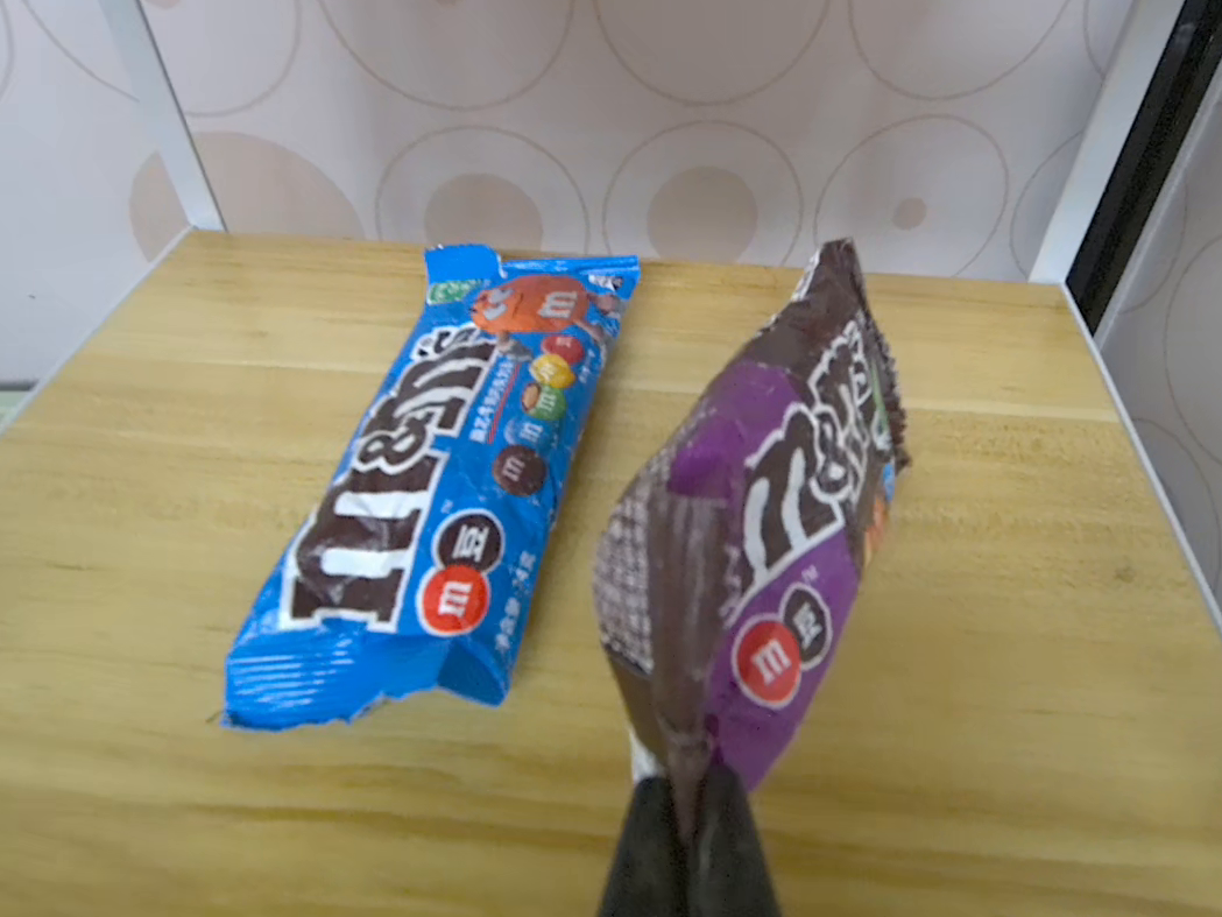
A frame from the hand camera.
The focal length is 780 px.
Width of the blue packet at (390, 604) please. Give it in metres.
0.047 m
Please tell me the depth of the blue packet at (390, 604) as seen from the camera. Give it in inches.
5.8 in
